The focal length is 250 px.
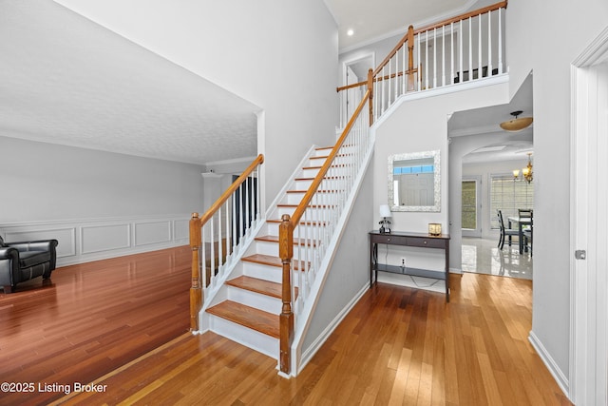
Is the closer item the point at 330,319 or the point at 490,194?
the point at 330,319

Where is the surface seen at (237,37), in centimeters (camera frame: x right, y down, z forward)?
(-72, -179, 268)

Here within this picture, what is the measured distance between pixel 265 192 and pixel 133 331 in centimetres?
194

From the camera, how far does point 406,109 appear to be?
370 cm

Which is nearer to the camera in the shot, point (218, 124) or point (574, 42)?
point (574, 42)

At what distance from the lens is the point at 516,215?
8078 mm

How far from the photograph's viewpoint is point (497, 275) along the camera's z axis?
13.5ft

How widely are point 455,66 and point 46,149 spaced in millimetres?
8318

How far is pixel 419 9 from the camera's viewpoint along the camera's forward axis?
193 inches

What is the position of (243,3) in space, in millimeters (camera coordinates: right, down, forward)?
(-663, -2194, 2719)

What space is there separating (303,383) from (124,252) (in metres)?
5.68

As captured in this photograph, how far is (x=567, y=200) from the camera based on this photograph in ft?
5.24

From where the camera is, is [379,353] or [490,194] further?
[490,194]

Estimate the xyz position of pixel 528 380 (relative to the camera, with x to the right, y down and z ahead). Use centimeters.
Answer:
(154, 122, 170)

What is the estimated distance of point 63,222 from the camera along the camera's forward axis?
475 centimetres

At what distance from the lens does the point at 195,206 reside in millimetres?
7375

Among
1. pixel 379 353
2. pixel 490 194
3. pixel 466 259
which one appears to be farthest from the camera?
pixel 490 194

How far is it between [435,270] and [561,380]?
6.48 feet

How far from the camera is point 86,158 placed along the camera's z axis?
16.6ft

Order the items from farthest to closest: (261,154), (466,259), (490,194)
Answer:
(490,194)
(466,259)
(261,154)

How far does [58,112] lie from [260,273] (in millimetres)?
3300

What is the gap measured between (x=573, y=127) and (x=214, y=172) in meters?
7.40

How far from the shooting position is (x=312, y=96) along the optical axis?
421cm
